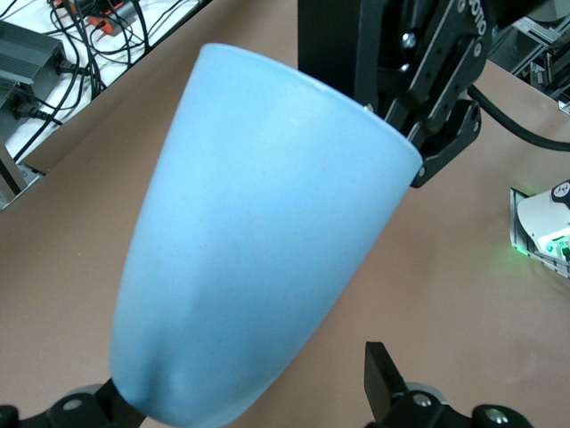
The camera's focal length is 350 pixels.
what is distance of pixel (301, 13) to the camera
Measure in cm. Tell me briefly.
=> Looks like 10.6 cm.
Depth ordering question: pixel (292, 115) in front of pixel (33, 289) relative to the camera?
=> yes
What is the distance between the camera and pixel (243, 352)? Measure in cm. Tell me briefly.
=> 9.2 cm.
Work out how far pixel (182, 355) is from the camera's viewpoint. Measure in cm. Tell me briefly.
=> That's 9.2 cm.
